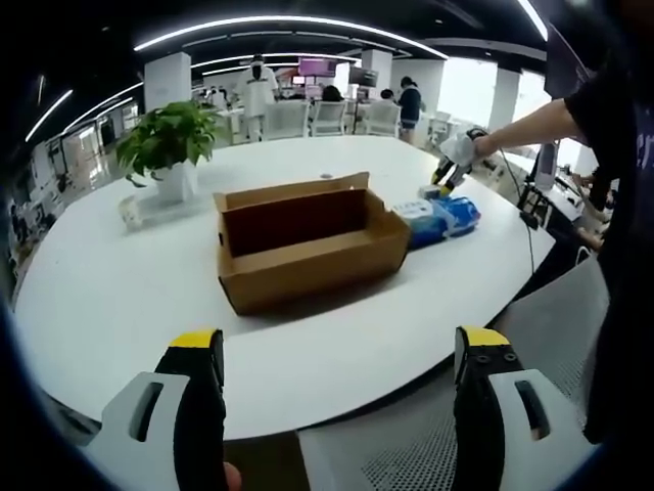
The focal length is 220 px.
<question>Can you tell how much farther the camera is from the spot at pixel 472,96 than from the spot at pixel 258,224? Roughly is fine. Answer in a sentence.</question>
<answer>That's about 3.2 meters.</answer>
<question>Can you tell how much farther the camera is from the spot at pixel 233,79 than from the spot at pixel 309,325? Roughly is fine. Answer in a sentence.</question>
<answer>That's about 4.4 meters.</answer>
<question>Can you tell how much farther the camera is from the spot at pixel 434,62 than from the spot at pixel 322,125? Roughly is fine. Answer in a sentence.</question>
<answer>That's about 1.5 meters.</answer>
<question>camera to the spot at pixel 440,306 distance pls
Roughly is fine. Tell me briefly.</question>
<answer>Estimated at 0.3 meters.</answer>
